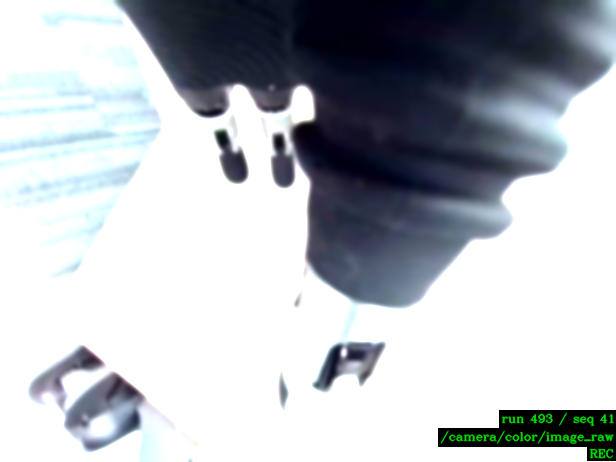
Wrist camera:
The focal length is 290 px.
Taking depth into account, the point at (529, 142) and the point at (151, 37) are 7.8 centimeters apart.
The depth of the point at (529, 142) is 4.6 centimeters.
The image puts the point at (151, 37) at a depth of 6.5 centimeters.
